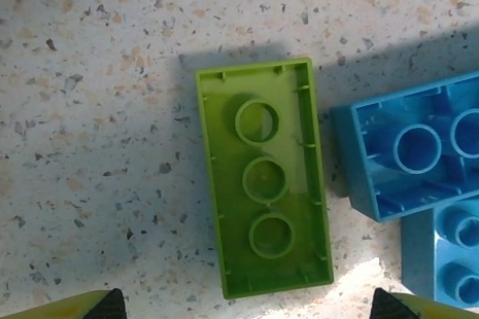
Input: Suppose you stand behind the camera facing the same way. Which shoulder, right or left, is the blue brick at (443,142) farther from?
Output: left
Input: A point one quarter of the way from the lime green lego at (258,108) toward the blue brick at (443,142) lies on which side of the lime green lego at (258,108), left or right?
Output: right
